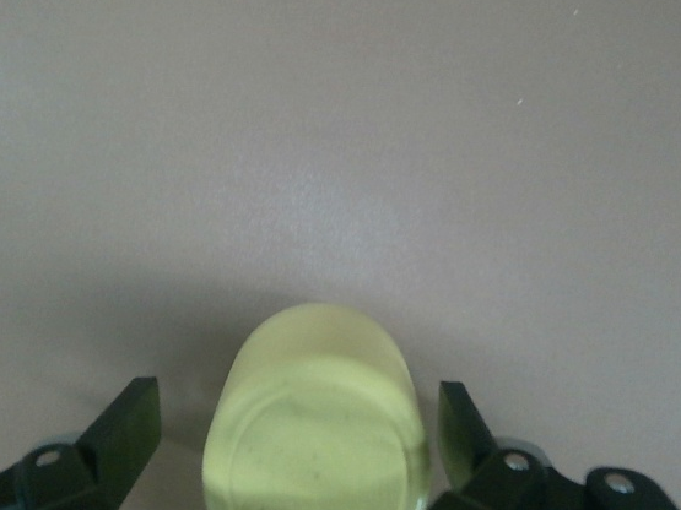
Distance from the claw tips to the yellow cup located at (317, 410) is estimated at 0.052 metres.
